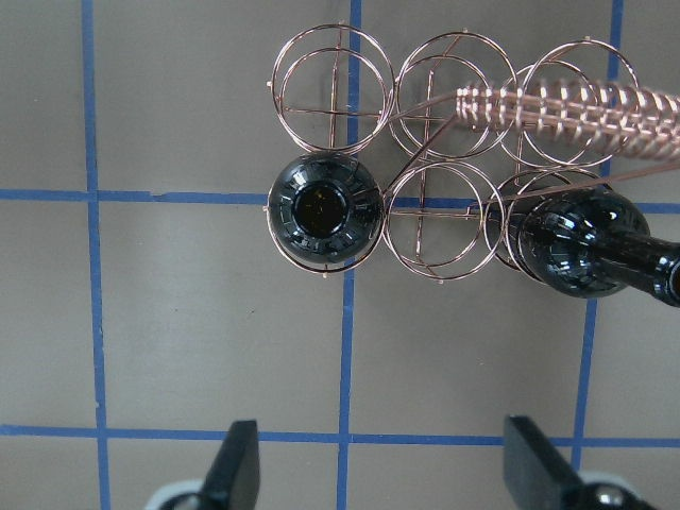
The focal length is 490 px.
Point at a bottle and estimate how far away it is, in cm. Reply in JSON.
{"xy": [324, 202], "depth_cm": 21.1}
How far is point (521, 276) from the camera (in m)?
0.475
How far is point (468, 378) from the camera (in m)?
0.489
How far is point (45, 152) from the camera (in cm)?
45.7
